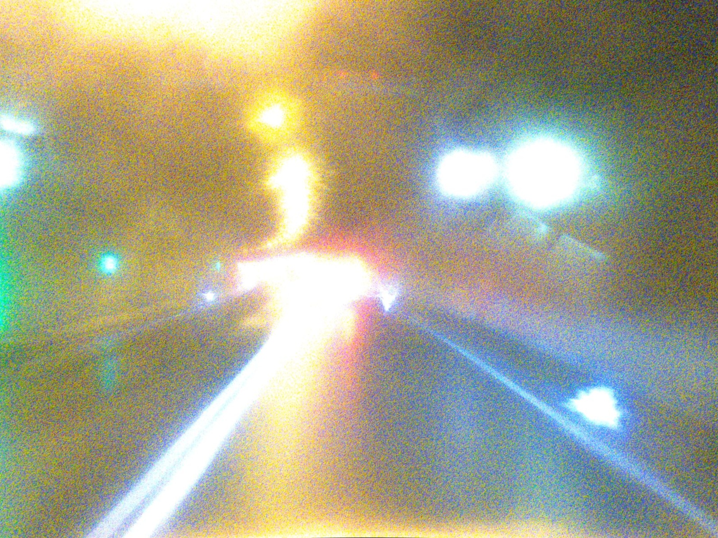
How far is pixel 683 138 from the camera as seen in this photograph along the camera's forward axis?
27.3 feet

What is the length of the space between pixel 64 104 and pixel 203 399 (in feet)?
32.3

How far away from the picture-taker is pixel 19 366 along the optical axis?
10.9m

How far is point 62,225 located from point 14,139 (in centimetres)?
362

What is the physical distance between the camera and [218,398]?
7790 millimetres

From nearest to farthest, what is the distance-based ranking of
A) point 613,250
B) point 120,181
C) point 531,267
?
point 613,250
point 531,267
point 120,181

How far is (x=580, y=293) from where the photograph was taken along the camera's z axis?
11.9 metres

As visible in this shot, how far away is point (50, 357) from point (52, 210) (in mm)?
5547

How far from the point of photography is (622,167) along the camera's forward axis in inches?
404

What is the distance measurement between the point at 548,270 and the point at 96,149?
11.4m

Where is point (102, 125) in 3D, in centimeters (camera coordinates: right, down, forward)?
(-618, -328, 1746)

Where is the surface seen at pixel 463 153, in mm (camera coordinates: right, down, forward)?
(2877, -3055, 19948)

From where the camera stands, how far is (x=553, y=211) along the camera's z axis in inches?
531

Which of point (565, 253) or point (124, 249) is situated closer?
point (565, 253)

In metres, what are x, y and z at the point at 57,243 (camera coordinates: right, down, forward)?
(-6.97, -0.57, 16.85)

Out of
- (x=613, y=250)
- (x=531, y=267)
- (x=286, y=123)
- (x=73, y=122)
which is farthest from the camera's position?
(x=286, y=123)

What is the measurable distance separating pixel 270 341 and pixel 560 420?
320 inches

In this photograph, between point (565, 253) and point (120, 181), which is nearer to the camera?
point (565, 253)

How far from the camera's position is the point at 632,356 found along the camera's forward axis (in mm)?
9491

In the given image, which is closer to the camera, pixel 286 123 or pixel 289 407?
pixel 289 407

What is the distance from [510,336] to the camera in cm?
1507

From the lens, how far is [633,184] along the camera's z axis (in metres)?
9.77

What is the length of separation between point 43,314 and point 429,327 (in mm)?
9083
